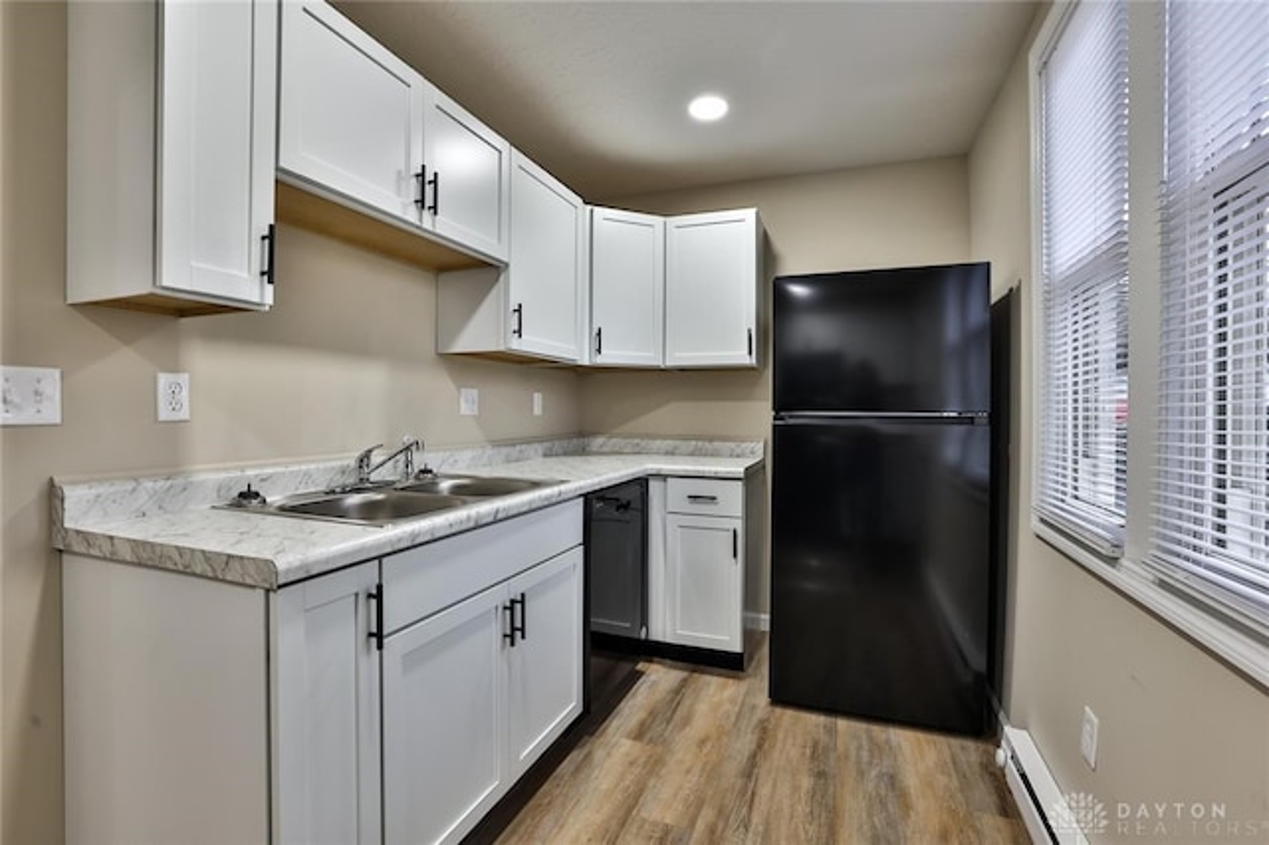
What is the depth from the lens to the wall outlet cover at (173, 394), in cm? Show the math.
Edge pixels: (173, 372), (173, 422)
Actual span across the line of sight ≈ 12.0 cm
Span in the image = 422 − 372 = 50 px
Focal length ≈ 590 px
Distance = focal length × actual span ÷ span in the image = 590 × 12.0 ÷ 50 = 141.6 cm
